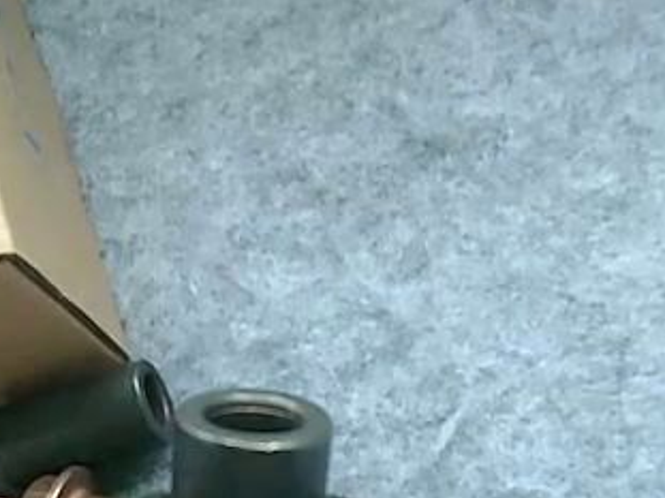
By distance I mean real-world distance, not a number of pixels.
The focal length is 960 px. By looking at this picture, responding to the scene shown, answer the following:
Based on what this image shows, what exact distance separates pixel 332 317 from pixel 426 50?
0.225 feet

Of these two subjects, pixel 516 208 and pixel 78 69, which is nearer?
pixel 516 208

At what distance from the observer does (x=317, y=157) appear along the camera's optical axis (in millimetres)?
222

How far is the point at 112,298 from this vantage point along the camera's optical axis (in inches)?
8.52

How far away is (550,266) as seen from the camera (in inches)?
7.64

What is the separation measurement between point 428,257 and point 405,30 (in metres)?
0.060

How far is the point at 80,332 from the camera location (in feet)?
0.626

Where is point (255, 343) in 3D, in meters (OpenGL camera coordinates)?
(-0.016, -0.020, -0.203)

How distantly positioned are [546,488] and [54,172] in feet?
0.412

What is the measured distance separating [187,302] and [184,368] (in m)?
0.016

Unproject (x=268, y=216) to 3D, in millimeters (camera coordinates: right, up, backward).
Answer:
(-14, 7, -217)

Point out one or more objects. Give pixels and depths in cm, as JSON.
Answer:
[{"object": "black sleeve", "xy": [251, 452], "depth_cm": 10.0}]

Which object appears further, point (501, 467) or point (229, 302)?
point (229, 302)

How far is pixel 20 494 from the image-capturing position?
200 millimetres

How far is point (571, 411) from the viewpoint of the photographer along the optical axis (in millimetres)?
179

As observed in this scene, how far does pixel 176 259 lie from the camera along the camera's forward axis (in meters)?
0.218

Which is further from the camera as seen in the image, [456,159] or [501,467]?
[456,159]

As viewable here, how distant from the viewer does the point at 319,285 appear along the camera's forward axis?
20.6cm
